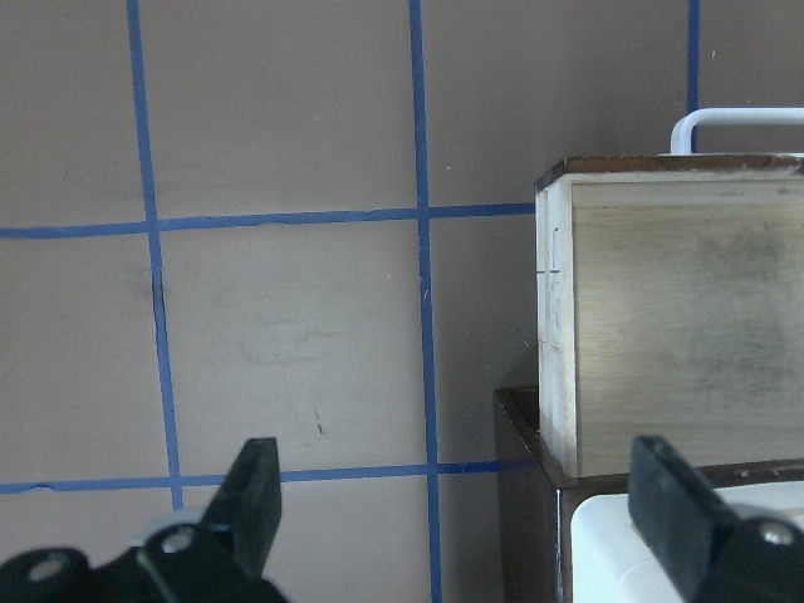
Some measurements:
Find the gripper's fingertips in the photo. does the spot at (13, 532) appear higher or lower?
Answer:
lower
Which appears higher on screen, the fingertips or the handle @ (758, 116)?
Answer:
the handle @ (758, 116)
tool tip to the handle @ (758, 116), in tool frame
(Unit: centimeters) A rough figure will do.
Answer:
20 cm right, 11 cm up and 24 cm forward
